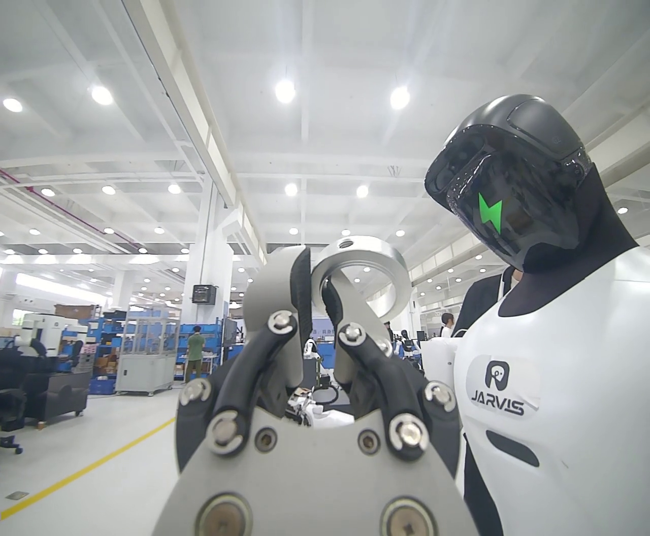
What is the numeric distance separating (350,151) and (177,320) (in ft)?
18.961

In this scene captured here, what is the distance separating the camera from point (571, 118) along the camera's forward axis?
161.04 inches

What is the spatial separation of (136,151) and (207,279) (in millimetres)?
3147

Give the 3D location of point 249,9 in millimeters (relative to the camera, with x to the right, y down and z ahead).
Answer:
(-894, -3462, 2956)

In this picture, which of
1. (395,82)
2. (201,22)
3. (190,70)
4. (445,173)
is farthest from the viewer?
(395,82)

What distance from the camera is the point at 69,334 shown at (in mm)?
3719

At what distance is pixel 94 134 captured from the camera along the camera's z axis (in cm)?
445.1

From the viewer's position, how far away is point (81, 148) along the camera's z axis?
172.28 inches

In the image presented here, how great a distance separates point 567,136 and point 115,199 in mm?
8026

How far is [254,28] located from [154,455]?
5440 mm

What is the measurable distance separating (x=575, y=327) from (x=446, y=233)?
8507mm

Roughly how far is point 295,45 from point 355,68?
0.959 m

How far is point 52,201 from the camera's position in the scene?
560.8 centimetres

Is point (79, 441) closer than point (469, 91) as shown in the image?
Yes

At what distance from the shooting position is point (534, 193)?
272 millimetres

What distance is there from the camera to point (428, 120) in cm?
443.7

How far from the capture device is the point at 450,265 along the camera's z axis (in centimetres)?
806.8

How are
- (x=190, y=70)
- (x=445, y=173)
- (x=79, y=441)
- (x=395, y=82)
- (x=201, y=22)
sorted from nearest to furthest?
(x=445, y=173) → (x=79, y=441) → (x=201, y=22) → (x=190, y=70) → (x=395, y=82)

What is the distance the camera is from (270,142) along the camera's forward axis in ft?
15.860

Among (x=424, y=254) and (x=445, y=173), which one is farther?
(x=424, y=254)

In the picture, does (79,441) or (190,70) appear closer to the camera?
(79,441)

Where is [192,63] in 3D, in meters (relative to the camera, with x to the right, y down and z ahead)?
(-1.884, -3.138, 3.452)

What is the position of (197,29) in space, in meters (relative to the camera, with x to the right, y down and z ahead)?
(-1.674, -3.387, 3.139)
